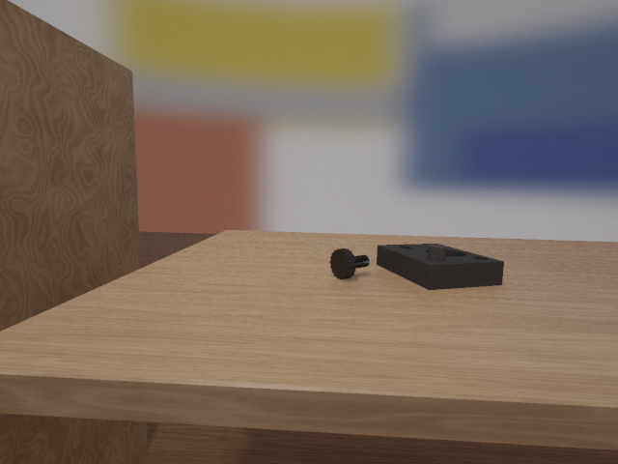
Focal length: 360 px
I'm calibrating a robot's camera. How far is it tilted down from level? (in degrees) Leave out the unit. 8
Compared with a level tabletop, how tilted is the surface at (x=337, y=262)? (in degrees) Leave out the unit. 90
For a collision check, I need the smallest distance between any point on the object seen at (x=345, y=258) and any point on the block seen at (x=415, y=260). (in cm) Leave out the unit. 4.1
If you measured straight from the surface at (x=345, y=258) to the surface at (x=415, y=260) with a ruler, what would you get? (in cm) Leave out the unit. 8.6
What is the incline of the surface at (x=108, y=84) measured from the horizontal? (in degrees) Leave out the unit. 90
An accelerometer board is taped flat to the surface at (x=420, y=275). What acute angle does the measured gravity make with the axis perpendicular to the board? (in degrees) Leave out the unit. 90
